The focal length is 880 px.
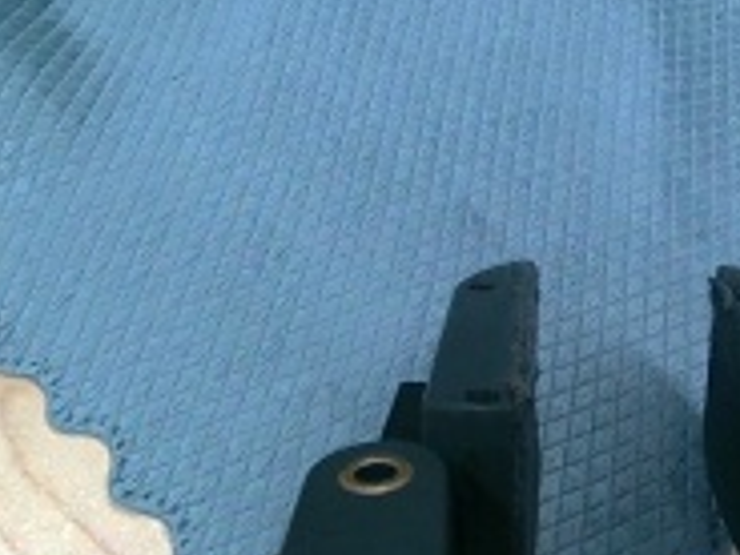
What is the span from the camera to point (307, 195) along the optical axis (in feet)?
0.437

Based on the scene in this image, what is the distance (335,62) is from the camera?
147 mm

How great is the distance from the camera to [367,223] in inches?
5.06

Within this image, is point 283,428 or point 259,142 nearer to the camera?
point 283,428

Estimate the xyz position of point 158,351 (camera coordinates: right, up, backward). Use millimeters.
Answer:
(-27, -10, -123)

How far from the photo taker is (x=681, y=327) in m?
0.112

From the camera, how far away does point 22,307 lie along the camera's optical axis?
0.427 ft

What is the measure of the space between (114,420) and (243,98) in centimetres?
5.5

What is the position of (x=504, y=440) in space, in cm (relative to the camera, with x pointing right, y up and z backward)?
(1.1, -1.3, -7.0)

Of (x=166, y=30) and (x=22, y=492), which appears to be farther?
(x=166, y=30)

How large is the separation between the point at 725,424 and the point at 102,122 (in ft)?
0.349

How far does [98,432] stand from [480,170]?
2.46 inches

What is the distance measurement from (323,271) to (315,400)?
0.019m

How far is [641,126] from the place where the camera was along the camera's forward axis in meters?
0.132

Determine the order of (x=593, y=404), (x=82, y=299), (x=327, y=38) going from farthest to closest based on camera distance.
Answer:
(x=327, y=38)
(x=82, y=299)
(x=593, y=404)

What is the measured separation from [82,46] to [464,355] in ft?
0.345

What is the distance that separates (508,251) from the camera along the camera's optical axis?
4.84 inches

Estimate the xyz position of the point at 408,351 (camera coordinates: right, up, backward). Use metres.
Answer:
(0.005, -0.010, -0.116)

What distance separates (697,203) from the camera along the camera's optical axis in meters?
0.123

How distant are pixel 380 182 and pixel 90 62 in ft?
0.179

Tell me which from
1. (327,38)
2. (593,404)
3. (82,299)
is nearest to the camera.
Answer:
(593,404)

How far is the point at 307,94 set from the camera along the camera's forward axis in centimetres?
14.4

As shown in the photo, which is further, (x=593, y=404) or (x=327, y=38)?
(x=327, y=38)
